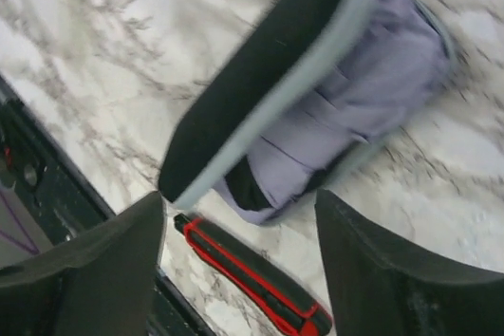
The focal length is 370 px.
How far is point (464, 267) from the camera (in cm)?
7.6
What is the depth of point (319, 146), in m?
0.206
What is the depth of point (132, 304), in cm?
10.9
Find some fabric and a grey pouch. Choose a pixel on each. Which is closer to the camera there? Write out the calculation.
Fabric: at (397, 66), depth ≈ 17.3 cm
Grey pouch: at (314, 118), depth ≈ 19.5 cm
Comparison: 17.3 < 19.5
Closer: fabric
